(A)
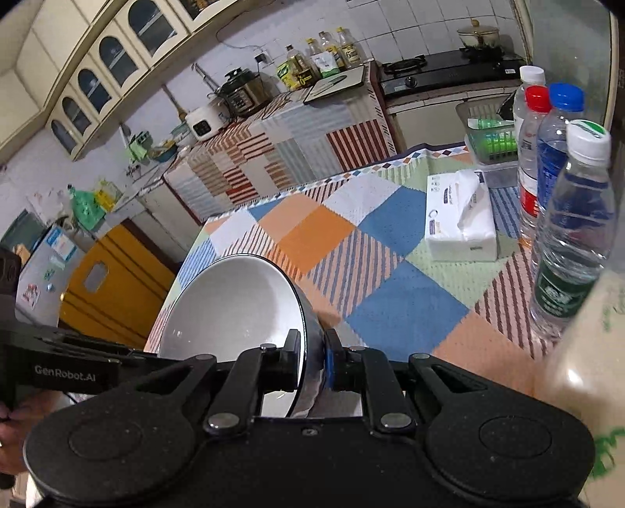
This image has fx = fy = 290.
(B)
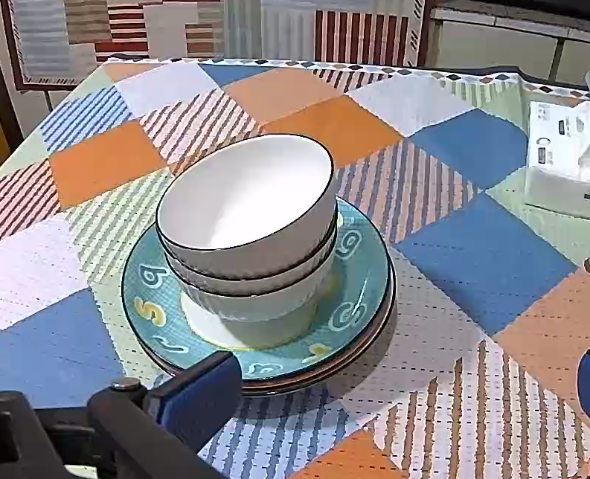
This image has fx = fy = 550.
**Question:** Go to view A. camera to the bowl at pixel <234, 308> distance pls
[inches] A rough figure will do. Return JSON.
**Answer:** {"estimate_in": 7}

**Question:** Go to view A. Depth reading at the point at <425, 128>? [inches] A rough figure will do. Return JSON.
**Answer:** {"estimate_in": 44}

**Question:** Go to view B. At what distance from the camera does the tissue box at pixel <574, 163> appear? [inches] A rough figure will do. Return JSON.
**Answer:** {"estimate_in": 19}

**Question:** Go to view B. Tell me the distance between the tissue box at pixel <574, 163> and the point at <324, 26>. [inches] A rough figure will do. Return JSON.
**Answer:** {"estimate_in": 43}

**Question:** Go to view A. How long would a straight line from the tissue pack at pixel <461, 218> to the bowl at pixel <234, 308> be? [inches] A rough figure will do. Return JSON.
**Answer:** {"estimate_in": 11}

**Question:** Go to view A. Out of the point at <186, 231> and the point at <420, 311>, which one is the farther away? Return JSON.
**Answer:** {"estimate": "point at <186, 231>"}

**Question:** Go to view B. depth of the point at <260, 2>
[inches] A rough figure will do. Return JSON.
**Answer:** {"estimate_in": 56}

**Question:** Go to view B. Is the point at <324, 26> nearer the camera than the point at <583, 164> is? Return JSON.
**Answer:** {"estimate": false}

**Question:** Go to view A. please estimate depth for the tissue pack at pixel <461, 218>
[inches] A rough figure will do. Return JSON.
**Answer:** {"estimate_in": 12}

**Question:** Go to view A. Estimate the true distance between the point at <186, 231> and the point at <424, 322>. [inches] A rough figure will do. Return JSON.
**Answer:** {"estimate_in": 80}

